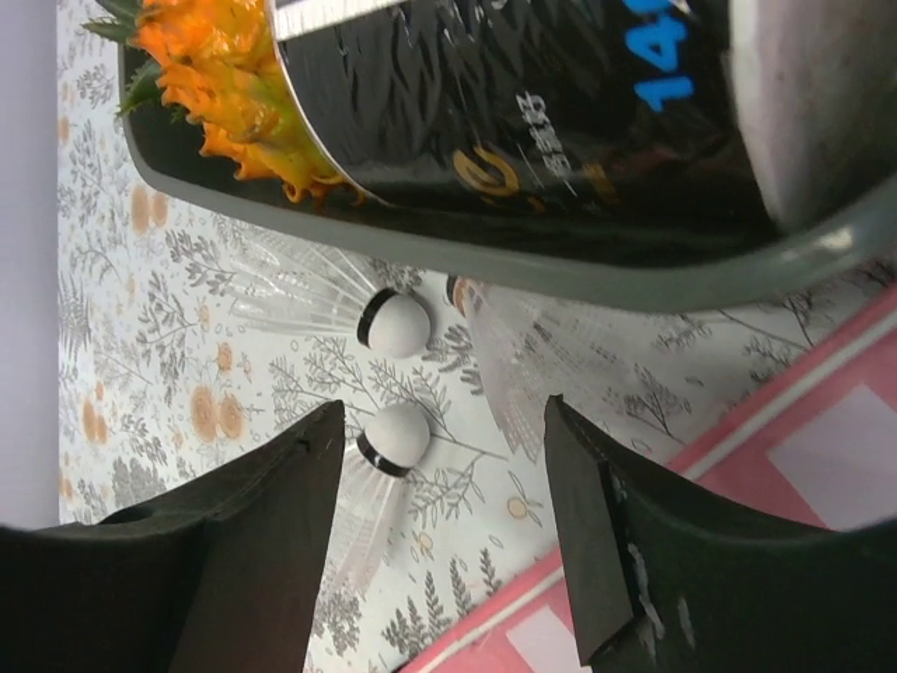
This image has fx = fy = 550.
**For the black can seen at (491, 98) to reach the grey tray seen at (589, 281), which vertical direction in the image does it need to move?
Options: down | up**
down

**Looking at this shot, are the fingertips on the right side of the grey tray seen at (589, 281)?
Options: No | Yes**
No

